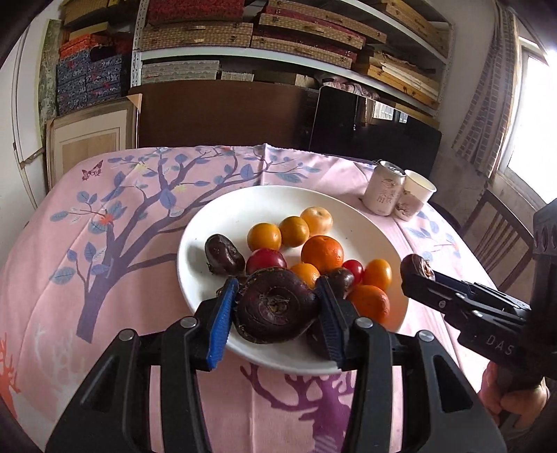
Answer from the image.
the spot at pixel x=341, y=288 observed depth: 17.9 cm
the spot at pixel x=369, y=215 observed depth: 36.5 cm
the spot at pixel x=374, y=220 observed depth: 35.5 cm
the spot at pixel x=335, y=56 observed depth: 80.0 cm
the spot at pixel x=253, y=400 observed depth: 13.0 cm
the spot at pixel x=254, y=163 observed depth: 41.1 cm
the spot at pixel x=146, y=181 camera distance: 32.3 cm
